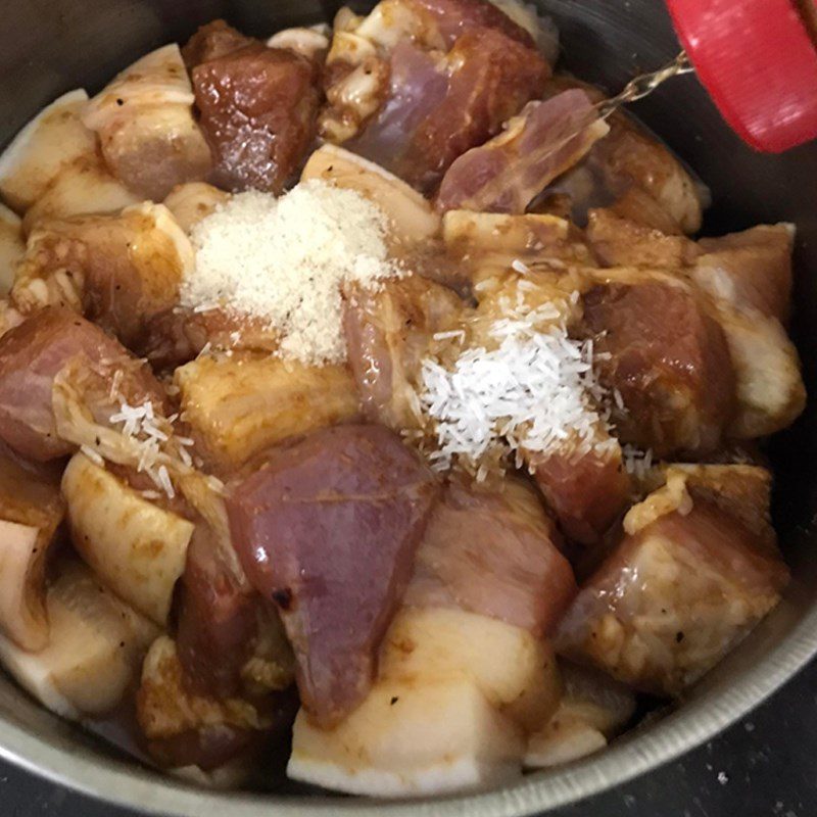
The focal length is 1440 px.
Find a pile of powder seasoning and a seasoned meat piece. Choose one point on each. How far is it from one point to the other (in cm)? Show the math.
Pile of powder seasoning: pixel (291, 262), depth ≈ 36.1 cm
Seasoned meat piece: pixel (334, 549), depth ≈ 31.6 cm
Offset in the image plane ≈ 6.9 cm
Depth offset = 36.1 - 31.6 = 4.5 cm
Straight-line distance = sqrt(offset in the image plane^2 + depth offset^2) = sqrt(6.9^2 + 4.5^2) = 8.2 cm
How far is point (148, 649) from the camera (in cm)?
33.8
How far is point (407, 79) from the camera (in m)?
0.402
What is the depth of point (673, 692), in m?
0.324
